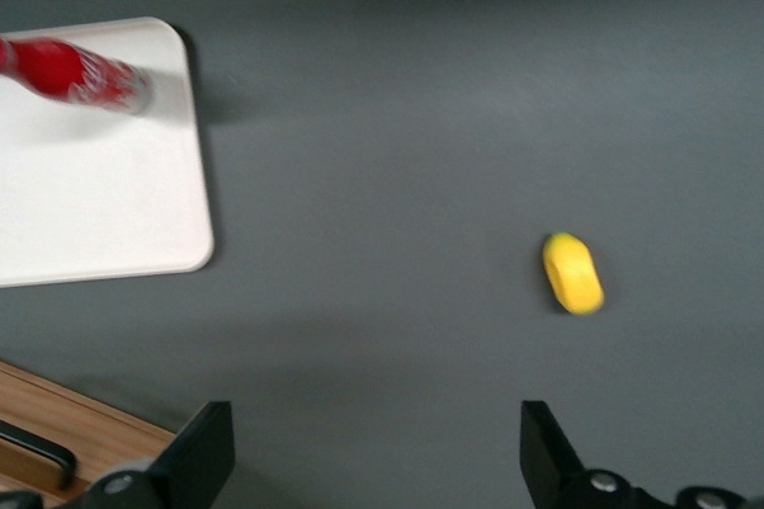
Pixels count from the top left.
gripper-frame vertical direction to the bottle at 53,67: Up
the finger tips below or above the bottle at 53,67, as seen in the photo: Below
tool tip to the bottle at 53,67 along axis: 25.6 centimeters
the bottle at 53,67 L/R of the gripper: Left
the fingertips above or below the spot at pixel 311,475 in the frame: Above
